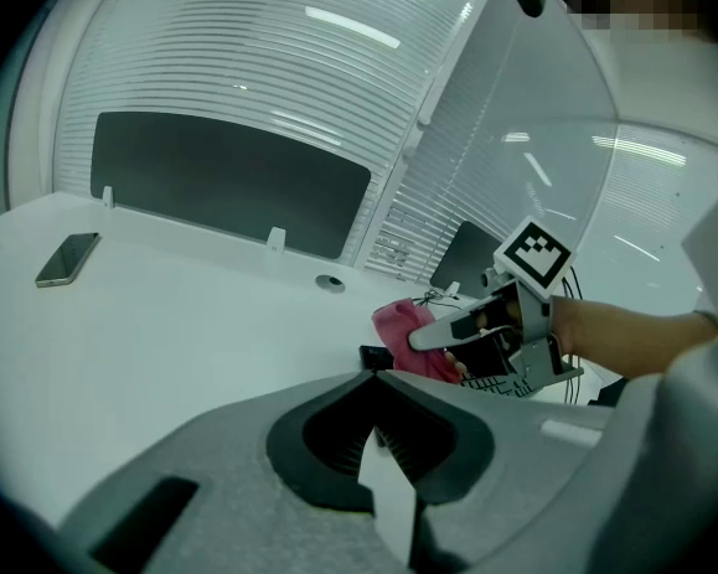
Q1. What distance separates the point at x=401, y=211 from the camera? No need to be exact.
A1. 484 mm

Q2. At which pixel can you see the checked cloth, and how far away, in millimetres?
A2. I don't see a checked cloth.

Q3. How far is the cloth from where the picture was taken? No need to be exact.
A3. 207 mm

